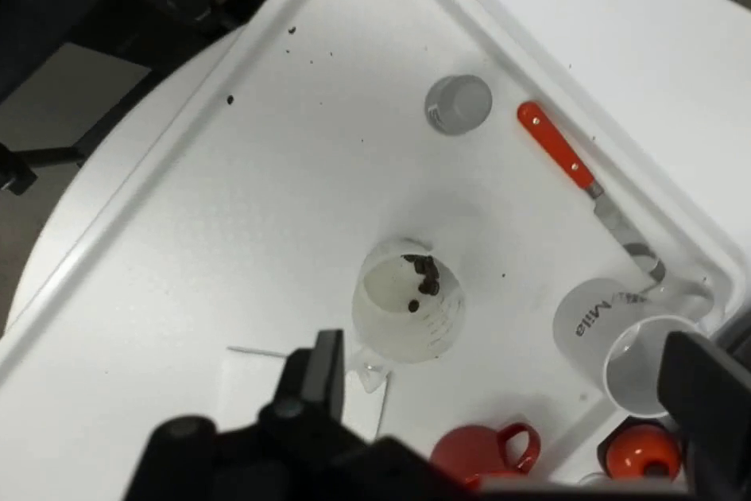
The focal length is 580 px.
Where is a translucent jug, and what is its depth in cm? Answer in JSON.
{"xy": [410, 330], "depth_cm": 47.9}
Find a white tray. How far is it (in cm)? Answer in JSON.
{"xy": [199, 262], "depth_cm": 48.0}
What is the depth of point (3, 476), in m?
0.522
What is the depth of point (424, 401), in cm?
52.9
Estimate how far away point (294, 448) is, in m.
0.106
